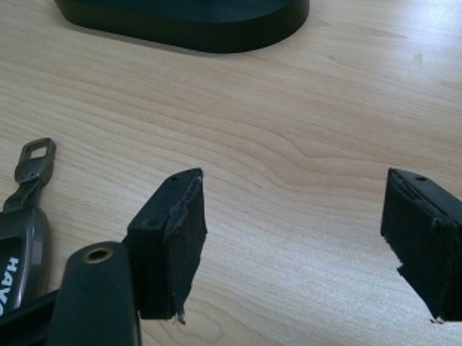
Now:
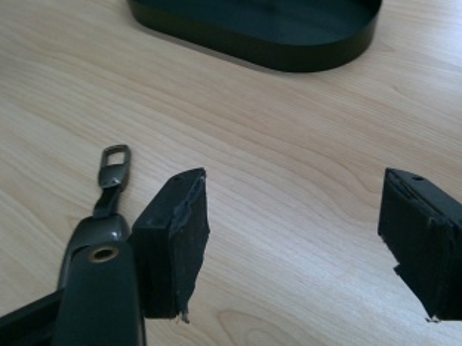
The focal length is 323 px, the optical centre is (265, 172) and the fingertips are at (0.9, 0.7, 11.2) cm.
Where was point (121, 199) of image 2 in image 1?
[42, 193]
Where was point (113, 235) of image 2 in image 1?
[26, 230]
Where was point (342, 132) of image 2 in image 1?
[278, 103]
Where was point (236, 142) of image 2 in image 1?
[168, 124]
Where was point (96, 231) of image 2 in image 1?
[6, 226]
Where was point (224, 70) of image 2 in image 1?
[157, 57]
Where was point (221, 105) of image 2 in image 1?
[153, 91]
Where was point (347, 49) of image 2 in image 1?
[281, 24]
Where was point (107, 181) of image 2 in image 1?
[24, 175]
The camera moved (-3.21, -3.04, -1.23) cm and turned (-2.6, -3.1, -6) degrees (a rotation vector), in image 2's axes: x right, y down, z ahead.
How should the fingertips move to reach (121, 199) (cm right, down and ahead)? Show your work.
Match in image 1: (42, 193)
Lens distortion: small
With the camera's turn undone = (42, 193) rotated by (2.6, 3.1, 6) degrees = (67, 156)
Disparity in x = 67 - 121 = -54 px
Pixels from centre = 67 - 265 = -198 px
Depth = (focal length × move right - pixels from centre × move ahead) / disparity = (323 × (-3.21) - (-198) × (-1.23)) / (-54) = (-1036.83 - 243.54) / (-54) = -1280.37 / (-54) = 23.7 cm
Right of the camera = (x - centre x) × depth / focal length = (121 - 265) × 23.7 / 323 = -10.6 cm
Down from the camera = (y - centre y) × depth / focal length = (199 - 172) × 23.7 / 323 = 2.0 cm
Offset = (right, down, depth) - fingertips = (-10.6, 2.0, 23.7) - (0.9, 0.7, 11.2) = (-11.5, 1.3, 12.5) cm
Would closing now pinch that exact spot? no
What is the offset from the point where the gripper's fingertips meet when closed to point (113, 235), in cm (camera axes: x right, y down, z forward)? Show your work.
Match in image 1: (26, 230)
Lens distortion: small
With the camera's turn undone = (26, 230) rotated by (2.6, 3.1, 6) degrees = (49, 190)
Disparity in x = 49 - 113 = -64 px
Pixels from centre = 49 - 265 = -216 px
Depth = (focal length × move right - pixels from centre × move ahead) / disparity = (323 × (-3.21) - (-216) × (-1.23)) / (-64) = (-1036.83 - 265.68) / (-64) = -1302.51 / (-64) = 20.4 cm
Right of the camera ≈ -9.8 cm
Down from the camera ≈ 4.0 cm
Offset = (right, down, depth) - fingertips = (-9.8, 4.0, 20.4) - (0.9, 0.7, 11.2) = (-10.7, 3.3, 9.2) cm
Would closing now pinch that exact spot? no
